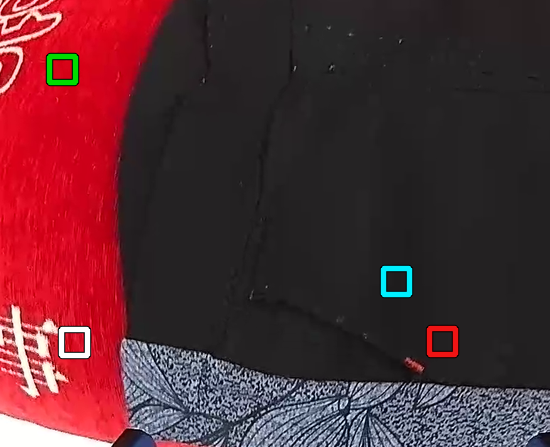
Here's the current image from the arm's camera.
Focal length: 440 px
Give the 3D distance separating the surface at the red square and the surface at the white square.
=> about 18.7 centimetres
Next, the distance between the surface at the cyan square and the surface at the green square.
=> about 23.1 centimetres
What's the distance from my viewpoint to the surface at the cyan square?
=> about 16.9 centimetres
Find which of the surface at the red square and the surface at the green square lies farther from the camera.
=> the surface at the green square
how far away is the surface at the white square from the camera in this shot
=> about 21.6 centimetres
